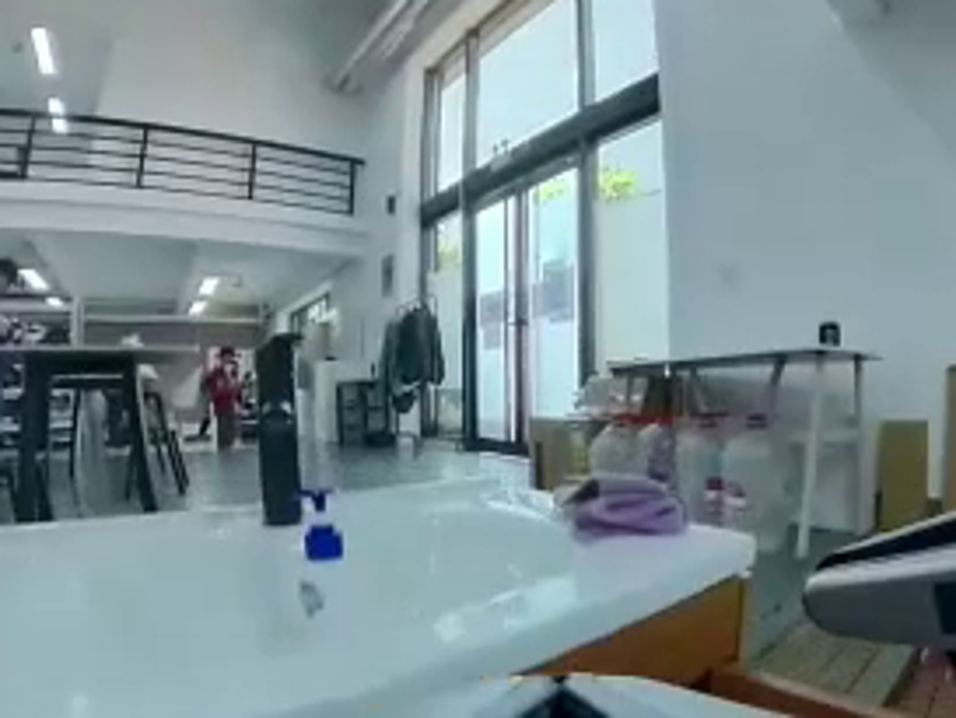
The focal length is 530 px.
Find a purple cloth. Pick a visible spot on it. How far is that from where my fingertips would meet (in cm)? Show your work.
Where the fingertips would meet: pixel (578, 650), depth ≈ 11.0 cm
Purple cloth: pixel (600, 506), depth ≈ 45.3 cm
Ahead = object depth - fingertip depth = 45.3 - 11.0 = 34.3 cm
Right of the fingertips ≈ 4.2 cm
Down from the fingertips ≈ 3.2 cm
Distance = sqrt(ahead^2 + right^2 + down^2) = sqrt(34.3^2 + 4.2^2 + 3.2^2) = 34.7 cm
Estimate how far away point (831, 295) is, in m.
2.23
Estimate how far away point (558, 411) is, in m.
4.16
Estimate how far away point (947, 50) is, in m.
1.68
